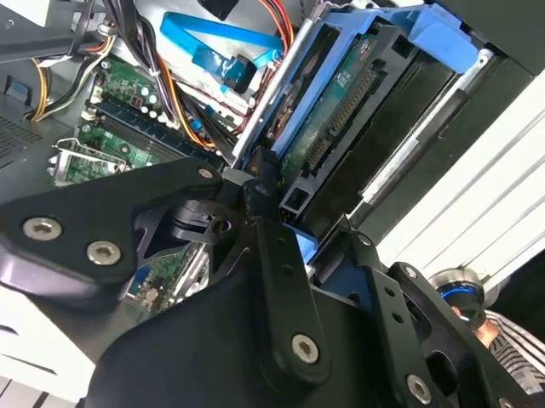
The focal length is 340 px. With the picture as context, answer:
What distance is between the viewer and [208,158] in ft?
1.10

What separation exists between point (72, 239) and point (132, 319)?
20mm

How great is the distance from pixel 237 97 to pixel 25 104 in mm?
241

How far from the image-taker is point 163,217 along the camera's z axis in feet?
0.33

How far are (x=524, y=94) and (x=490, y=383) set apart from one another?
1.128ft

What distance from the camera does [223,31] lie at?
202 mm

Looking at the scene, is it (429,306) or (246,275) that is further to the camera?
(429,306)

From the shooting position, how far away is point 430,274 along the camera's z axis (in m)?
0.43

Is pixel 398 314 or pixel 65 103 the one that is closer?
pixel 398 314

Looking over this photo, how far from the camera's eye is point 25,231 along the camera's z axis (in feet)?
0.20

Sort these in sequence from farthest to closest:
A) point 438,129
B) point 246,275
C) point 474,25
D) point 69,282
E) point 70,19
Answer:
point 70,19 → point 438,129 → point 474,25 → point 246,275 → point 69,282

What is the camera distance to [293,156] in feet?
0.45

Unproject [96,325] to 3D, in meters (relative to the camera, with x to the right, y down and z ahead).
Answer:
(-0.033, 0.024, 0.064)

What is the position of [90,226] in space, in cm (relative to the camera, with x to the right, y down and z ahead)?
(-3.8, 0.5, 7.1)

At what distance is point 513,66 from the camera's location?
15.3cm

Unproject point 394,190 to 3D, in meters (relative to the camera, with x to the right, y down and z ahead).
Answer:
(0.069, -0.006, 0.187)

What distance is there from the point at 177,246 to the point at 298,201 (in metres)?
0.05

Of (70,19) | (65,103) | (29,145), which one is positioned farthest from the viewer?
(65,103)

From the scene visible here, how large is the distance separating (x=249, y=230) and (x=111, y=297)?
4.2cm

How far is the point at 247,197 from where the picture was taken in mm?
110

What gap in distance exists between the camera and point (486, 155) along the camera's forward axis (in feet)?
1.17

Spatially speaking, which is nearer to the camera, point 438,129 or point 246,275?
point 246,275

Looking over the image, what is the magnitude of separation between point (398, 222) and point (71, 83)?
0.33m
